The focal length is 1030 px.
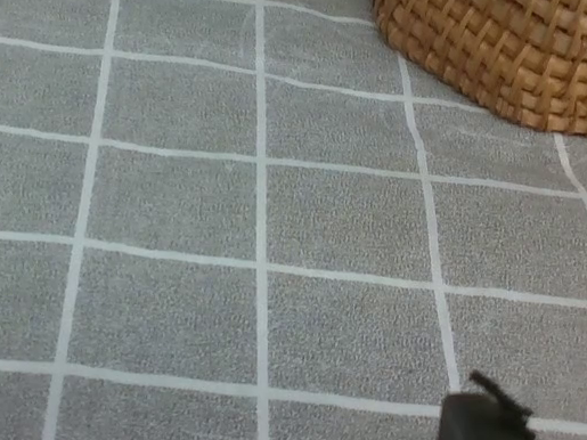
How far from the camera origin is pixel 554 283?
0.937ft

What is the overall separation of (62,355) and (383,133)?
12.9cm

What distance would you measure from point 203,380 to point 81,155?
0.258 feet

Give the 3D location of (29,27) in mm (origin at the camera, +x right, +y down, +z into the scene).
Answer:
(-81, -59, 311)

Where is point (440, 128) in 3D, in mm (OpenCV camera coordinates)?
(45, -28, 322)

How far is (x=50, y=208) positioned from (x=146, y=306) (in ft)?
0.128

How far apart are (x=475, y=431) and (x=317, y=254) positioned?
0.555ft

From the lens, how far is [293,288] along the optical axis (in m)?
0.261

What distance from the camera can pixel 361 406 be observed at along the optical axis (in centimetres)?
24.1

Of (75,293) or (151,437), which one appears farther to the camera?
(75,293)

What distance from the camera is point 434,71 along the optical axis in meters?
0.337

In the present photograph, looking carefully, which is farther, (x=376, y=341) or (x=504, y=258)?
(x=504, y=258)

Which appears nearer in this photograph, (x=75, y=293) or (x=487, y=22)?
(x=75, y=293)

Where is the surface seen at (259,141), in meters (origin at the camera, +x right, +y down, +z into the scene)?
(-0.010, -0.023, 0.299)

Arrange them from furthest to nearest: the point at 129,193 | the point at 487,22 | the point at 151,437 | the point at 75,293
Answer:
the point at 487,22 → the point at 129,193 → the point at 75,293 → the point at 151,437

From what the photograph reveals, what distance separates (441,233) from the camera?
0.948ft

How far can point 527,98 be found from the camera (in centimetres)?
32.1

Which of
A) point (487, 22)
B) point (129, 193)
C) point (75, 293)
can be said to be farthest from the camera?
point (487, 22)

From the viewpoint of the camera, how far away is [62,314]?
239 millimetres

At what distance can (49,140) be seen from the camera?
27.8cm

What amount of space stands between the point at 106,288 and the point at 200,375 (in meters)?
0.032

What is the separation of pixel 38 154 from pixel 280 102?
7.9 cm

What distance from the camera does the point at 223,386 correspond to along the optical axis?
23.5 cm
